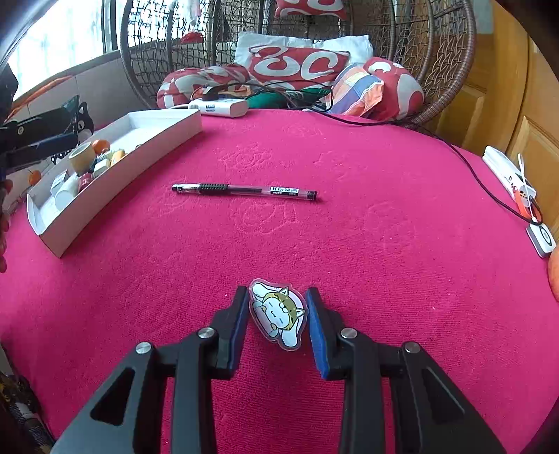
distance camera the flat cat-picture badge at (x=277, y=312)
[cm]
~11.0 cm
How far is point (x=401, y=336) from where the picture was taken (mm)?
~109 mm
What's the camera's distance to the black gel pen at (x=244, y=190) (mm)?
~197 mm
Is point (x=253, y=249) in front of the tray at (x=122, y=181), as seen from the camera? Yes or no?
Yes
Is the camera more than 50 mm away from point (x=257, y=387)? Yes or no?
Yes
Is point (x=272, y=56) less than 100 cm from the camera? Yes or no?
Yes
